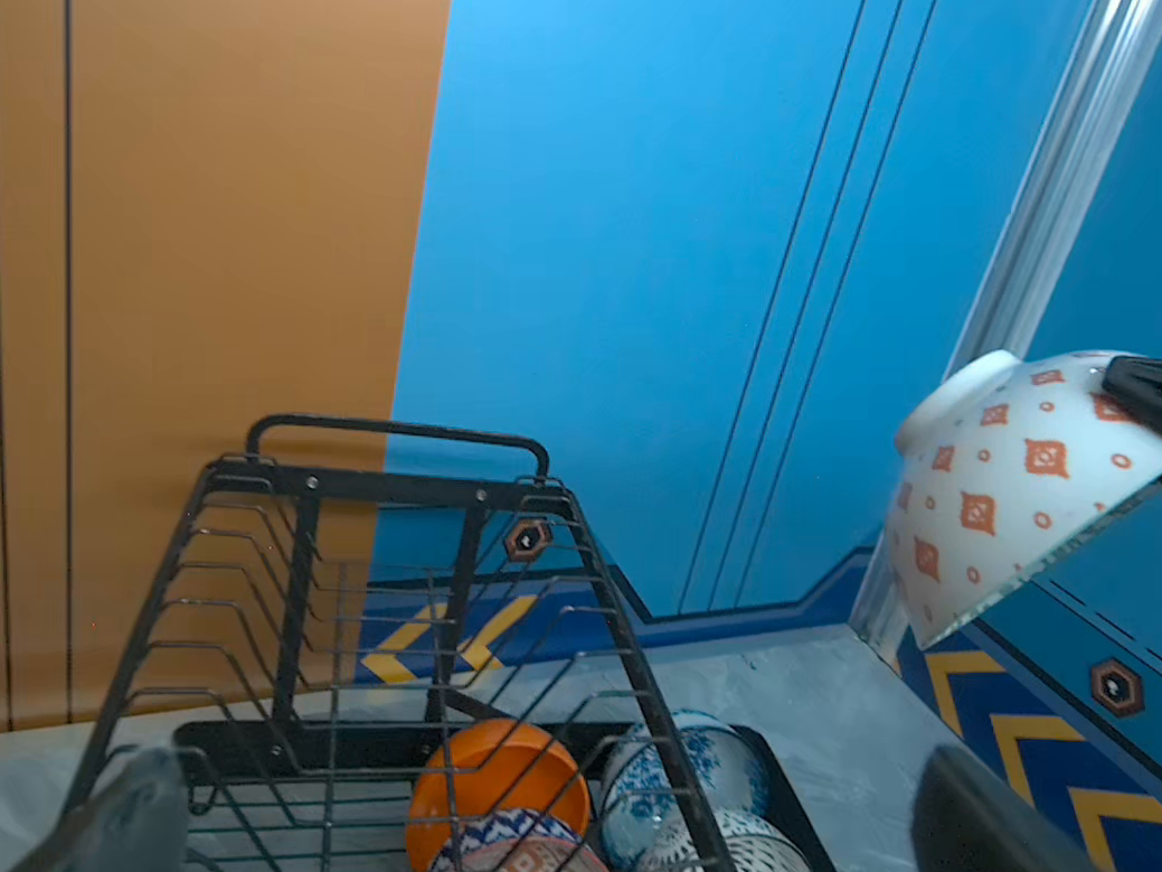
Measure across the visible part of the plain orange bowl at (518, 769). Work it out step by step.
Real span ≈ 10.2 cm
Edges: (410, 807), (577, 767)
Apparent span = √((577 − 410)² + (807 − 767)²) = 172 px
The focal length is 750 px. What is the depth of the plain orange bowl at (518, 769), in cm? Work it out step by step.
Distance from the camera = focal length × real span / apparent span = 750 × 10.2 / 172 = 44.5 cm
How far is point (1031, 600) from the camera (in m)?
0.732
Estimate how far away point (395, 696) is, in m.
0.629
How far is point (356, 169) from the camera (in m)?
0.483
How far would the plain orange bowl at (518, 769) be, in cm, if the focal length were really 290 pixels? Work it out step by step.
Distance from the camera = focal length × real span / apparent span = 290 × 10.2 / 172 = 17.2 cm
